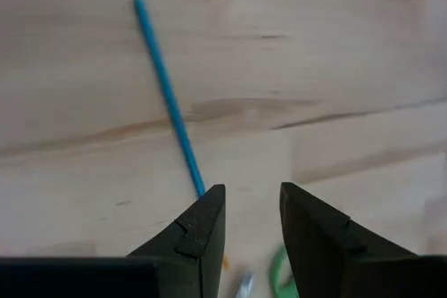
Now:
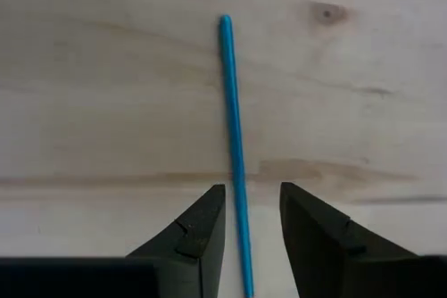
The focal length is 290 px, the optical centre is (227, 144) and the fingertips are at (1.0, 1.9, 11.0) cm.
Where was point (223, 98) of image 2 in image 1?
[151, 60]
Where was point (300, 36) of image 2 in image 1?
[200, 3]
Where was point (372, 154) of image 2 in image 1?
[278, 86]
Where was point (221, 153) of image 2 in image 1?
[158, 104]
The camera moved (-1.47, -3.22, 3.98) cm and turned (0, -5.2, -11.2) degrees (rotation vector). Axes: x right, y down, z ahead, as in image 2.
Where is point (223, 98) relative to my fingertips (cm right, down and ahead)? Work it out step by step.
Same point in image 1: (151, 60)
Lens distortion: small
With the camera's turn undone = (151, 60) rotated by (0, 5.2, 11.2) degrees = (196, 51)
Parallax in y = 51 - 98 = -47 px
Pixels from centre = 51 - 144 = -93 px
Depth = (focal length * move down - pixels from centre * move ahead) / parallax = (290 * (-3.22) - (-93) * 3.98) / (-47) = (-933.8 - (-370.14)) / (-47) = -563.66 / (-47) = 12.0 cm
Right of the camera = (x - centre x) * depth / focal length = (223 - 227) * 12.0 / 290 = -0.2 cm
Down from the camera = (y - centre y) * depth / focal length = (98 - 144) * 12.0 / 290 = -1.9 cm
Offset = (right, down, depth) - fingertips = (-0.2, -1.9, 12.0) - (1.0, 1.9, 11.0) = (-1.2, -3.8, 1.0) cm
Between the fingers? no
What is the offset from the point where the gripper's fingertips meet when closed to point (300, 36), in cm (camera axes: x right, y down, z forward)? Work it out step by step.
Same point in image 1: (200, 3)
Lens distortion: small
With the camera's turn undone = (200, 3) rotated by (0, 5.2, 11.2) degrees = (254, 3)
Parallax in x = 254 - 300 = -46 px
Pixels from centre = 254 - 227 = 27 px
Depth = (focal length * move right - pixels from centre * move ahead) / parallax = (290 * (-1.47) - 27 * 3.98) / (-46) = (-426.3 - 107.46) / (-46) = -533.76 / (-46) = 11.6 cm
Right of the camera = (x - centre x) * depth / focal length = (300 - 227) * 11.6 / 290 = 2.9 cm
Down from the camera = (y - centre y) * depth / focal length = (36 - 144) * 11.6 / 290 = -4.3 cm
Offset = (right, down, depth) - fingertips = (2.9, -4.3, 11.6) - (1.0, 1.9, 11.0) = (1.9, -6.2, 0.6) cm
Between the fingers? no
